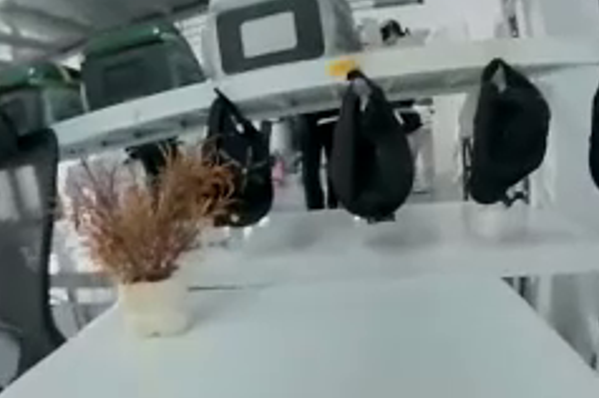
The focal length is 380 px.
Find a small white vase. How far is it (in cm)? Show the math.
Position in the image: (157, 308)
Edge pixels: (123, 316), (187, 301)
Apparent span = √((187 − 123)² + (316 − 301)²) = 66 px
Actual span ≈ 9.2 cm
Depth = focal length × actual span / apparent span = 380 × 9.2 / 66 = 53.0 cm
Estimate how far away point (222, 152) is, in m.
0.705
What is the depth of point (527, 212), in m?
0.974
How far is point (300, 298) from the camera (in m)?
0.573
